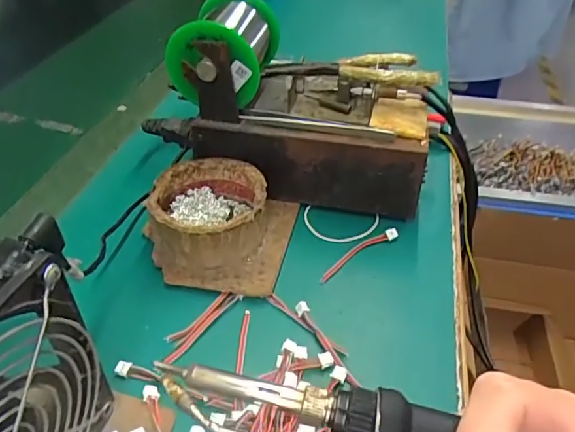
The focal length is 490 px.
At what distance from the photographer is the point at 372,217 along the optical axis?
0.401 meters

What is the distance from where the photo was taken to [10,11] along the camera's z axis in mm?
1046

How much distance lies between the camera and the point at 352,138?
0.358 m

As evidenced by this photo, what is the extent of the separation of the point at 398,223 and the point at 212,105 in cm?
17.2

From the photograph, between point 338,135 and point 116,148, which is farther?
point 116,148

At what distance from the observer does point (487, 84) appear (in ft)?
4.583

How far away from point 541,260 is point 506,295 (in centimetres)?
11.7

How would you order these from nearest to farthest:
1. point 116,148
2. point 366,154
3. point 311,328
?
point 311,328 < point 366,154 < point 116,148

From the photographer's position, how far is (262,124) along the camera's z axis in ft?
1.213

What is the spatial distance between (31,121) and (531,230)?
0.897m

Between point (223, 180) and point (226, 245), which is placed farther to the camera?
point (223, 180)

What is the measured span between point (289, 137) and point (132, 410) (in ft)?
0.668

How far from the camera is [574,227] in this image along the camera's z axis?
960 mm

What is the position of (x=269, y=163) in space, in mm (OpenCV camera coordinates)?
(-14, -41, 381)

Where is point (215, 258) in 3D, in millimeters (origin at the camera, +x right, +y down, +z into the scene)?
(-49, 28, 340)

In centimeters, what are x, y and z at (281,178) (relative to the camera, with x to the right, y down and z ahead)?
(-0.4, -3.0, 38.8)

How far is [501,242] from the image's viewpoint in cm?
100.7

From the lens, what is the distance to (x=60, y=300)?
0.214 metres

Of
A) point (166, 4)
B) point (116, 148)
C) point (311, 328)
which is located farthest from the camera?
point (166, 4)

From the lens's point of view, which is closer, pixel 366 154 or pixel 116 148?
pixel 366 154

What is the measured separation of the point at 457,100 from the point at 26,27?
107.1 centimetres

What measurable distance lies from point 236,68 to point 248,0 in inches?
2.85

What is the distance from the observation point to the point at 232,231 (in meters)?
0.331
